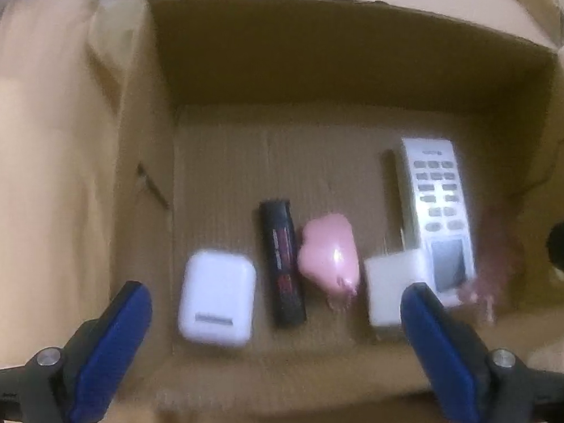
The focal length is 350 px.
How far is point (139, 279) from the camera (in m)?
0.145
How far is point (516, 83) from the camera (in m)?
0.226
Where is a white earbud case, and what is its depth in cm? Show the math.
Pixel: (216, 305)
Edges: (181, 295), (255, 301)
Size in the image = sqrt((255 - 181)**2 + (301 - 295)**2) = 74 px
Real size ~ 4.4 cm
Distance = focal length * real size / size in the image = 350 * 4.4 / 74 = 20.8 cm
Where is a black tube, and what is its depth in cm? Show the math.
Pixel: (282, 260)
Edges: (273, 199), (290, 328)
Size in the image = sqrt((290 - 273)**2 + (328 - 199)**2) = 130 px
Real size ~ 8.3 cm
Distance = focal length * real size / size in the image = 350 * 8.3 / 130 = 22.3 cm
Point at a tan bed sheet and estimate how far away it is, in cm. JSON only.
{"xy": [31, 199], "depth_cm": 21.7}
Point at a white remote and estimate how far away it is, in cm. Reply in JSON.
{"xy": [439, 216], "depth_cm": 22.3}
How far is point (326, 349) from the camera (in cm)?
20.6
